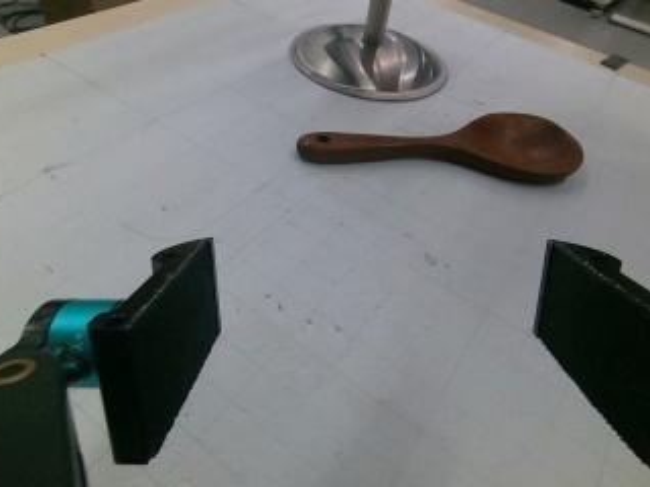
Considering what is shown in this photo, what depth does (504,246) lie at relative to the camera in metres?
0.27

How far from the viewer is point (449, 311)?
231 mm

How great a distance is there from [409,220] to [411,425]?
0.13 meters

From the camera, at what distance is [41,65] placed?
0.34 meters

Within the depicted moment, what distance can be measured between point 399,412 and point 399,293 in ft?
0.21

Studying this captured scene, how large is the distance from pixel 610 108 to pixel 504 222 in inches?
9.07

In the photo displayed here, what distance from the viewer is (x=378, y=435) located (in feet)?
0.60

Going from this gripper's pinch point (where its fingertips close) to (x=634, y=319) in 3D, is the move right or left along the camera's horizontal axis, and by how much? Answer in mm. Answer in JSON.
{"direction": "right", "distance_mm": 41}

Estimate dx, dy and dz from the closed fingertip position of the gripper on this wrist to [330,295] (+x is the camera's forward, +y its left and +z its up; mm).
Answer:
(116, 10, -19)

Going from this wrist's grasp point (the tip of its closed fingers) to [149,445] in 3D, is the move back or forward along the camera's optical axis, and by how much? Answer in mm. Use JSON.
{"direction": "back", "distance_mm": 44}

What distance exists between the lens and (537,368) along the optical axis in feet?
0.70

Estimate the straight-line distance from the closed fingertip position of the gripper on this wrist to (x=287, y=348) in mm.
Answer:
106

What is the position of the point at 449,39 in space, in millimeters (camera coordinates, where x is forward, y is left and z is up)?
(470, -135, 220)

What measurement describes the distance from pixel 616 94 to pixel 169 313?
506mm

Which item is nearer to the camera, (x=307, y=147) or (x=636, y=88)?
(x=307, y=147)

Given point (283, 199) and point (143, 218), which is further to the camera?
point (283, 199)

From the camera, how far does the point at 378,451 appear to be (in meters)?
0.18

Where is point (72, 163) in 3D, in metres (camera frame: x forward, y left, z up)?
(0.273, 0.155, 0.049)

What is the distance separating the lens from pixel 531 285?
250mm

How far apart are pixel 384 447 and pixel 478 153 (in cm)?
21.1

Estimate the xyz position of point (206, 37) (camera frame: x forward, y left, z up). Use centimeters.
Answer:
(40.3, 10.8, 18.8)

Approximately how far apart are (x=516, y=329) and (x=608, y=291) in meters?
0.16

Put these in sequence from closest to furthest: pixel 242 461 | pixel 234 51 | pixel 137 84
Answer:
pixel 242 461
pixel 137 84
pixel 234 51

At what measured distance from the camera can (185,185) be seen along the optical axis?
0.27 m

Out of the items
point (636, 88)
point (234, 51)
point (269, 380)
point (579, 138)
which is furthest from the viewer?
point (636, 88)

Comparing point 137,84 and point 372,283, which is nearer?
point 372,283

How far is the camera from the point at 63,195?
0.834 ft
